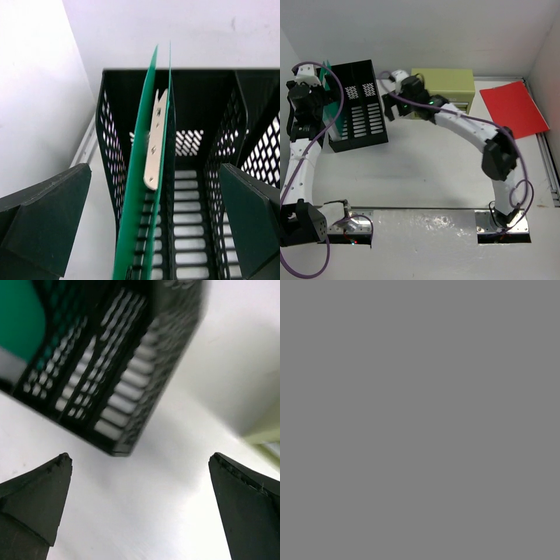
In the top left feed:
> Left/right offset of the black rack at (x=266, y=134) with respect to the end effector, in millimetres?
right: 171 millimetres
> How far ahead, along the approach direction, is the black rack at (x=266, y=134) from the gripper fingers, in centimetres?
approx. 15.7 centimetres
